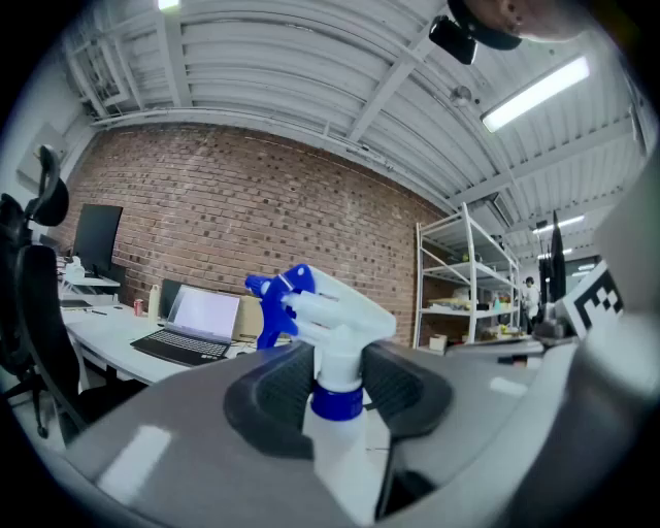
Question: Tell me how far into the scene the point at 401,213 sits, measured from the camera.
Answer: 163.8 cm.

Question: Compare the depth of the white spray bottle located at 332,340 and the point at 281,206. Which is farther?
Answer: The point at 281,206.

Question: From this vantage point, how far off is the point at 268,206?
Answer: 110.3 cm.

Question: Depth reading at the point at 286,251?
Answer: 112.0 cm.

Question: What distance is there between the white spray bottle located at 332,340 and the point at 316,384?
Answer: 4.0 cm.

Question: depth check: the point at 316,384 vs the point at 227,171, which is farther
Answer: The point at 227,171.

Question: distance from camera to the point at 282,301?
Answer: 10.6 cm.

